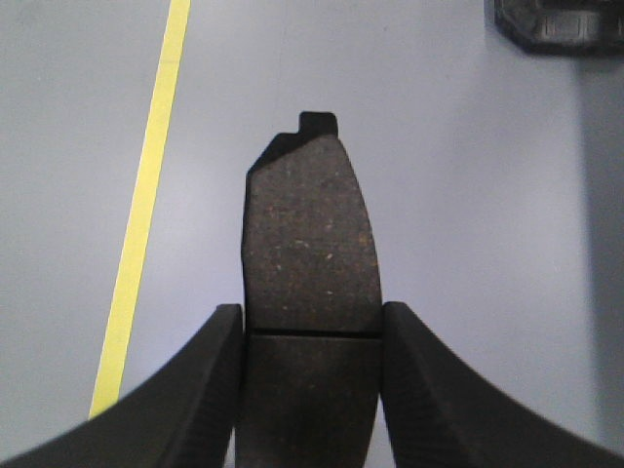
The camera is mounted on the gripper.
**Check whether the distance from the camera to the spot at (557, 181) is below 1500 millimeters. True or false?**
True

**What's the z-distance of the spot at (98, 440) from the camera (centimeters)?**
6.5 centimeters

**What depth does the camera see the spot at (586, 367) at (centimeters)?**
98.6 centimeters

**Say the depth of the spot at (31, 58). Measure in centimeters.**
128.7 centimeters

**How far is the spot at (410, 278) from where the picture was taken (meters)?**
1.056 meters

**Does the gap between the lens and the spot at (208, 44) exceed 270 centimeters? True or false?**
False

